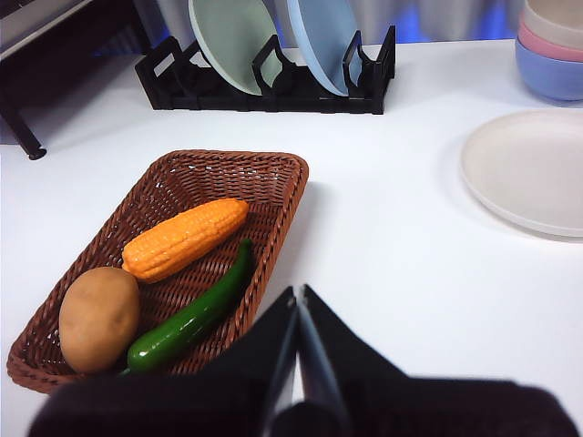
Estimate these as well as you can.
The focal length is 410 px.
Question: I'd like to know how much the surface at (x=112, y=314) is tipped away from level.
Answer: About 46°.

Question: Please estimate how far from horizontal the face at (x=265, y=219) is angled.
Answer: About 5°.

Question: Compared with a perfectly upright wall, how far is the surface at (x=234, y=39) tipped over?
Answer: About 21°.

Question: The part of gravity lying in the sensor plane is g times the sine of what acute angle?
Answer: About 45°.

